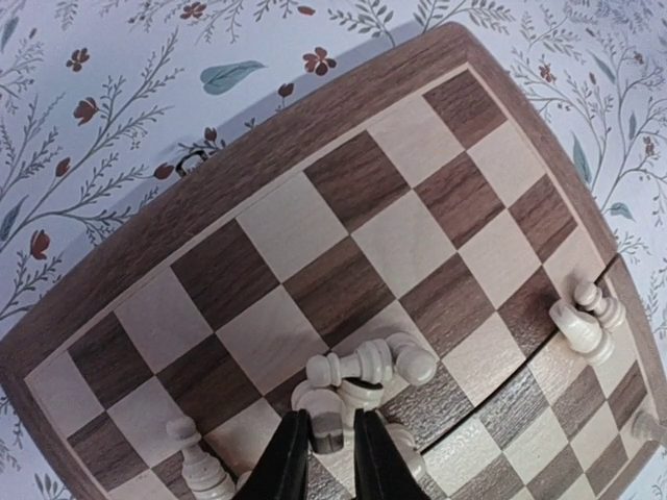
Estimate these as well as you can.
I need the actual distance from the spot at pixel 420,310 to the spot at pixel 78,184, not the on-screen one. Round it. 17 cm
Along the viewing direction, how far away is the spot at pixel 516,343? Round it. 13 cm
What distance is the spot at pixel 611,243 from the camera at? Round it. 14 cm
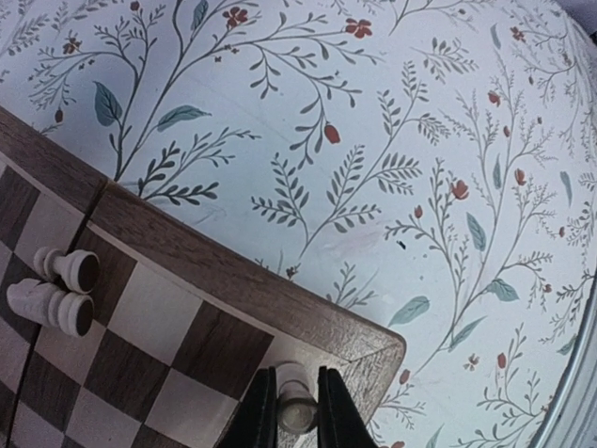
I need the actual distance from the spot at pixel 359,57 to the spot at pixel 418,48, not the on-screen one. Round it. 5 cm
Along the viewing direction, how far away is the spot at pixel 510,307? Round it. 16 cm
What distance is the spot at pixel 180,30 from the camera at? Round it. 15 cm
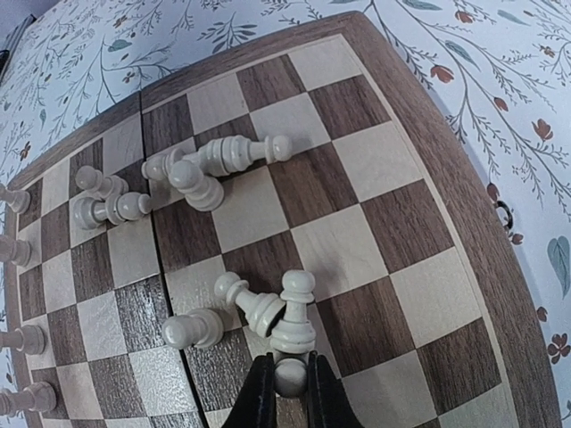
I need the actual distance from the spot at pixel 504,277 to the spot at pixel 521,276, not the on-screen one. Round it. 1 cm
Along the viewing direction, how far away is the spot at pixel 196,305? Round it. 12 cm
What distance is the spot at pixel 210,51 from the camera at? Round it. 20 cm
